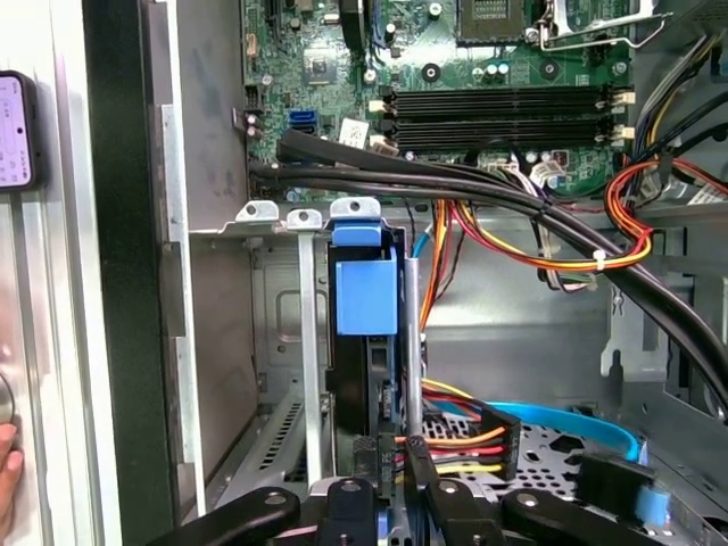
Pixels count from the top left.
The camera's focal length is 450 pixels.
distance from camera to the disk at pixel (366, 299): 15.9 centimeters.
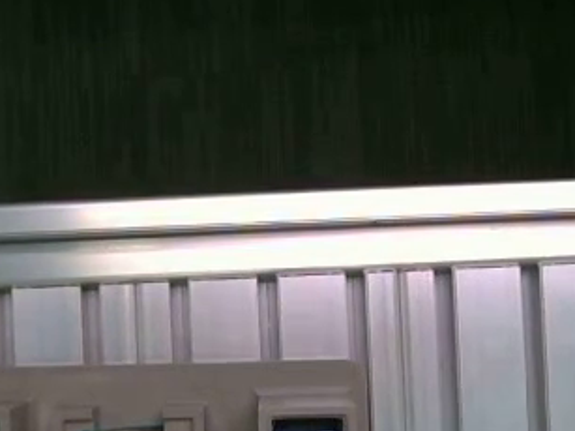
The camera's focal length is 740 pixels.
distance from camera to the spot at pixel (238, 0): 120.4 centimeters.
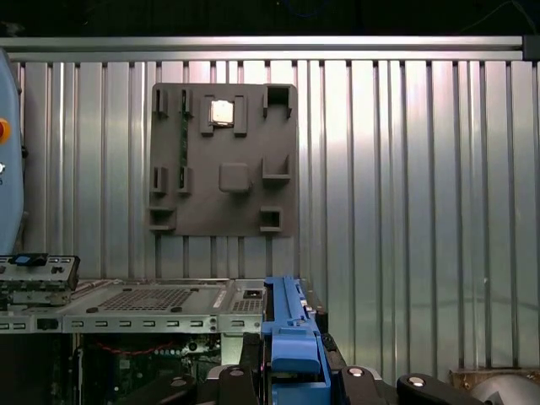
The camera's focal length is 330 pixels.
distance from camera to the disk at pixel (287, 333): 13.7 centimeters.
